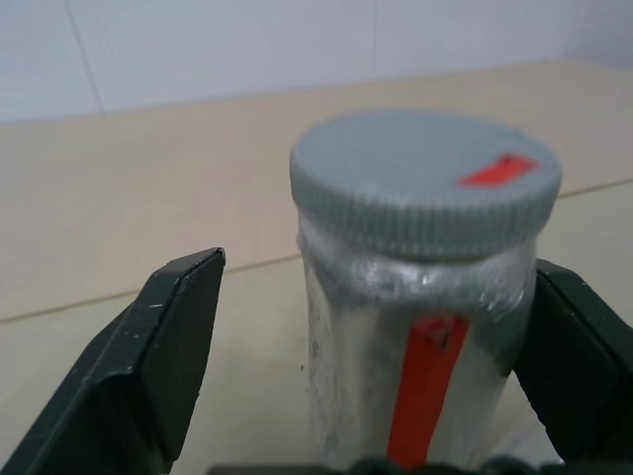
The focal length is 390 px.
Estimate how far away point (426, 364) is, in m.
0.064
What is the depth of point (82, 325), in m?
0.170
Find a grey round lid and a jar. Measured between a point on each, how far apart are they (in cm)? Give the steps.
Grey round lid: pixel (397, 182), depth ~ 5.6 cm
Jar: pixel (476, 185), depth ~ 5.7 cm
Offset in the image plane ~ 1.2 cm
Depth offset = 5.7 - 5.6 = 0.1 cm
Distance = sqrt(offset in the image plane**2 + depth offset**2) = sqrt(1.2**2 + 0.1**2) = 1.2 cm
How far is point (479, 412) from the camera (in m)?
0.080
